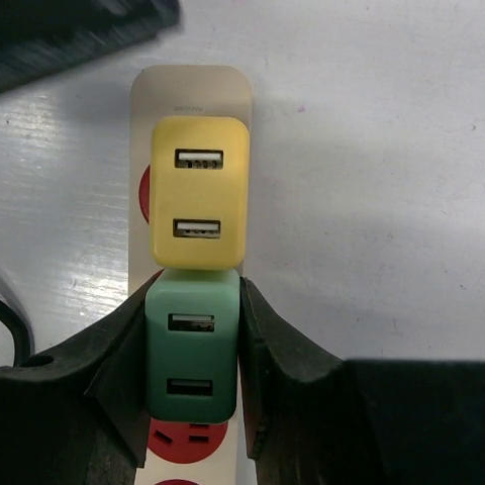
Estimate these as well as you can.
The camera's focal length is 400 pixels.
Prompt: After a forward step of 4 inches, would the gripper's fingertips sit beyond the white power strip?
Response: yes

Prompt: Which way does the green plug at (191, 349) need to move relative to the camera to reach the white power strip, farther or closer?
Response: farther

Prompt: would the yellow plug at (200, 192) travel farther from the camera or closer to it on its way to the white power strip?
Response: farther

